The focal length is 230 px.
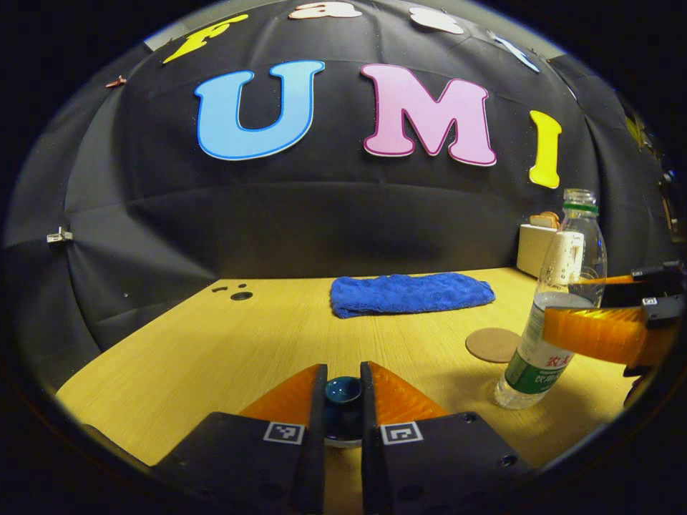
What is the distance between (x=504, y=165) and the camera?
45.5 centimetres

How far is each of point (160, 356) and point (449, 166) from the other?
698 millimetres

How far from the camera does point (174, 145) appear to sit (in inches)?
15.87

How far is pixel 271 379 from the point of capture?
0.215 meters

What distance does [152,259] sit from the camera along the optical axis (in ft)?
1.626

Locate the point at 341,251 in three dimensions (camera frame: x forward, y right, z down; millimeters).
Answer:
(555, -4, -17)

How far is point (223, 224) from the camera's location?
1.676 ft

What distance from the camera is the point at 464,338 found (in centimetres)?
27.4

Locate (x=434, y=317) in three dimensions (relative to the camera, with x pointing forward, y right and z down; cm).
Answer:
(35.2, 15.4, 11.3)

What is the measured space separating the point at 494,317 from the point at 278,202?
1.681 ft

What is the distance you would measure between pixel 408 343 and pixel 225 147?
57.4 cm

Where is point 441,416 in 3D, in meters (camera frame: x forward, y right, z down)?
(0.068, 0.042, 0.076)

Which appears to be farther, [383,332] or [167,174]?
[167,174]

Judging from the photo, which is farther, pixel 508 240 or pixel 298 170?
pixel 508 240

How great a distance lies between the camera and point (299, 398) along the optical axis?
93 mm

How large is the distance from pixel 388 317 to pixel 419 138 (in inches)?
17.14

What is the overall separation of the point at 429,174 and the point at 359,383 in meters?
0.503

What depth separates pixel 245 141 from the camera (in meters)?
0.424

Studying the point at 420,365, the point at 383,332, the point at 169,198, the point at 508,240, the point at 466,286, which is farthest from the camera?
the point at 508,240

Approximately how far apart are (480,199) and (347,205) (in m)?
0.344

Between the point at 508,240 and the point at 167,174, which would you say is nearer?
the point at 167,174

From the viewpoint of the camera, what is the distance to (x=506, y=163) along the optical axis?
45.3cm

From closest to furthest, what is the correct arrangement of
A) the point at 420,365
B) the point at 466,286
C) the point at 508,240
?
1. the point at 420,365
2. the point at 466,286
3. the point at 508,240
